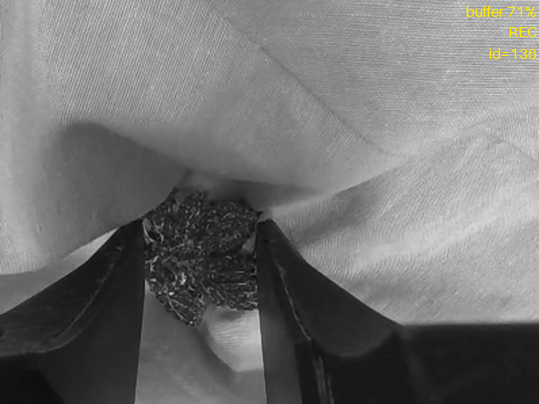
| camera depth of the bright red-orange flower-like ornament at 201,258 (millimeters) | 145 |
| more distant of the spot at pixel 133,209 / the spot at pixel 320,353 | spot at pixel 133,209 |
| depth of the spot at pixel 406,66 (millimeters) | 127 |
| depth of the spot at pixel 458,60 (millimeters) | 128 |
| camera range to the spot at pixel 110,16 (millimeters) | 113 |
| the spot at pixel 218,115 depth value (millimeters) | 129 |
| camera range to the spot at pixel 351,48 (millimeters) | 122 |
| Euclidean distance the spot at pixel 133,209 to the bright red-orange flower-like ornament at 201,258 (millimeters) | 23 |
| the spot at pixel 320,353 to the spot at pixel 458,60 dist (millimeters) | 92 |
